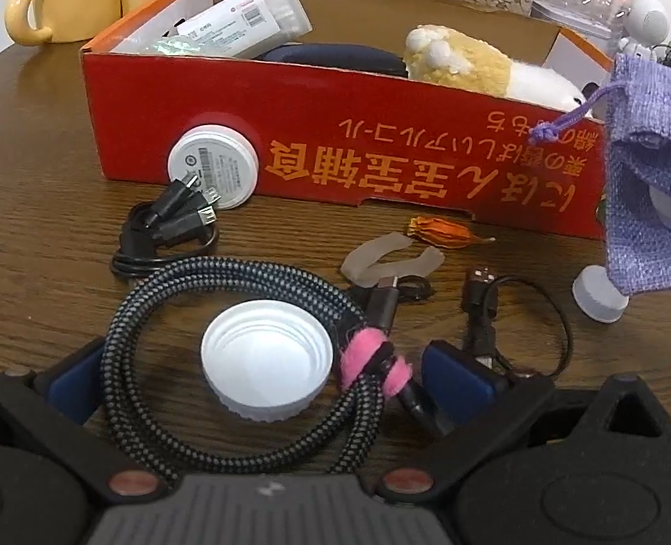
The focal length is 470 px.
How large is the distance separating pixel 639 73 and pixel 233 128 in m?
0.16

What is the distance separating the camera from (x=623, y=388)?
0.287 feet

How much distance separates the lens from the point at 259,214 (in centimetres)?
21.3

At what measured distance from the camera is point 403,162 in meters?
0.20

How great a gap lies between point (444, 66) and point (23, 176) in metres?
0.24

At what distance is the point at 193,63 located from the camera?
17.0 centimetres

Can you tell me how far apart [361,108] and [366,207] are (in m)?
0.06

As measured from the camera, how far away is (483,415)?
0.08 meters

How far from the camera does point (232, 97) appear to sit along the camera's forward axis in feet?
0.60

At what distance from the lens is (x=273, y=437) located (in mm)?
140

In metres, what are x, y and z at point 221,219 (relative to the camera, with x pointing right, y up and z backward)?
(-0.052, 0.024, -0.207)

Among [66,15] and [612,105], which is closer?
[612,105]

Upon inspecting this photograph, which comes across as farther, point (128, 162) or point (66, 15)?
point (66, 15)

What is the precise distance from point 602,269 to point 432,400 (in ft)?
0.43

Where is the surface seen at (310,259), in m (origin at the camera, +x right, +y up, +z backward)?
(-0.011, 0.005, -0.198)

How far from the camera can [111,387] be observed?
0.386ft

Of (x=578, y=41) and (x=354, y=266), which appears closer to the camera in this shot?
(x=354, y=266)

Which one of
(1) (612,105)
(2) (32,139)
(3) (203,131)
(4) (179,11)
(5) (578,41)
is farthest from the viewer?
(5) (578,41)

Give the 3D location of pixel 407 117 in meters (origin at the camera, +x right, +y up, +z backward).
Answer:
(0.031, 0.064, -0.187)

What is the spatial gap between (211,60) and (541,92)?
0.611ft

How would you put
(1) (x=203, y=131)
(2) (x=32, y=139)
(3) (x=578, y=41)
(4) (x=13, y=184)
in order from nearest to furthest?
(1) (x=203, y=131) < (4) (x=13, y=184) < (2) (x=32, y=139) < (3) (x=578, y=41)

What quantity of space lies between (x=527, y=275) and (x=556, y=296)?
0.058 feet

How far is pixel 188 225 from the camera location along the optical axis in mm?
186
